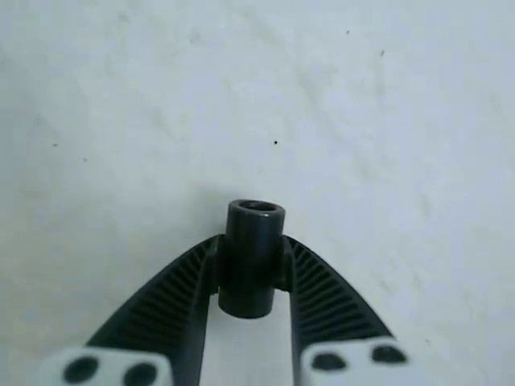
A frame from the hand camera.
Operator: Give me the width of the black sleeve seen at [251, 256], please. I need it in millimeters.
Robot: 24 millimeters
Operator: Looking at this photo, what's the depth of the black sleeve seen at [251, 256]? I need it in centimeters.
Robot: 11.4 centimeters
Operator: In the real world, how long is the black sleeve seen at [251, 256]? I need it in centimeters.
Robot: 3.8 centimeters
